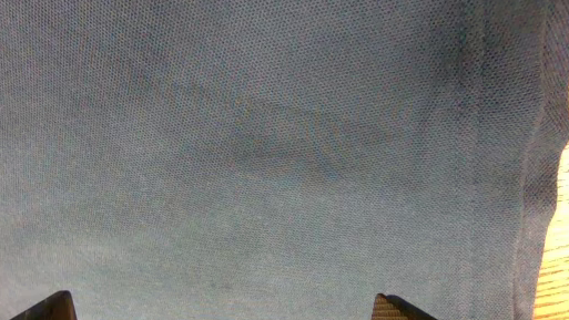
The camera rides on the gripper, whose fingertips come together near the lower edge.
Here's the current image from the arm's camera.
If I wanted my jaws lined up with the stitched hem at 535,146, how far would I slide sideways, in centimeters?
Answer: Right 10.8 cm.
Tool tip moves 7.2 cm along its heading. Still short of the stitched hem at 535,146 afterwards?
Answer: No.
